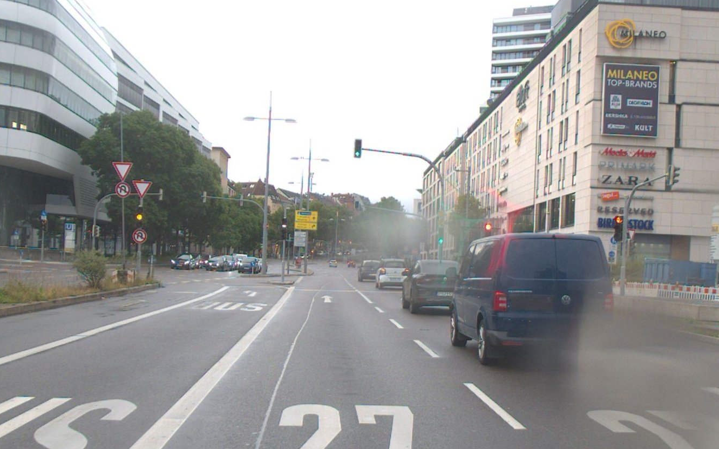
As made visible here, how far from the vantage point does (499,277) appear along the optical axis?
12795 millimetres

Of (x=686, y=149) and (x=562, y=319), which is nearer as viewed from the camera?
(x=562, y=319)

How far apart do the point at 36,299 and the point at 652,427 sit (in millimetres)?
18788

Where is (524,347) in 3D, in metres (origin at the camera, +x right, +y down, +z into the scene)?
(2.38, 1.69, 12.54)

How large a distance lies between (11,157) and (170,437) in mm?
77101

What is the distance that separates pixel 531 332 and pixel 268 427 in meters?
5.72

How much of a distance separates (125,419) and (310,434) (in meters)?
1.82

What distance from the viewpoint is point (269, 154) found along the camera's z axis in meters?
72.2

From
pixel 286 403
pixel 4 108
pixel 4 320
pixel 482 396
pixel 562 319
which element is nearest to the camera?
pixel 286 403

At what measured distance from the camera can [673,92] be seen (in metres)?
68.8

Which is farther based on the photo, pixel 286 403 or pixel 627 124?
pixel 627 124

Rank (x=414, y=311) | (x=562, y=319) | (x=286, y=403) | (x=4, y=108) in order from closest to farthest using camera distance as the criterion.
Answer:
(x=286, y=403)
(x=562, y=319)
(x=414, y=311)
(x=4, y=108)

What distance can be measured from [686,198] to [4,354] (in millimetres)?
62766

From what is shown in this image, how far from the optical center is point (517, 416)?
8.82 m

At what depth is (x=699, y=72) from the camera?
68.7 metres

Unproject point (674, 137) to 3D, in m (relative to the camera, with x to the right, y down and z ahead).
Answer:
(24.42, -6.37, 68.34)

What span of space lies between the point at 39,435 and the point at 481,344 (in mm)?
7673

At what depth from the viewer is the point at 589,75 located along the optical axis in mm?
69953

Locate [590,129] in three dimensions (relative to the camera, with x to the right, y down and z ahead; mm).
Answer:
(17988, -7064, 68613)

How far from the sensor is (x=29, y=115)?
3122 inches

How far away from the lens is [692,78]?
68.6 meters

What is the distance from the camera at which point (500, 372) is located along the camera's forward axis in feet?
40.8

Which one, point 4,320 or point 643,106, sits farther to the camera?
point 643,106
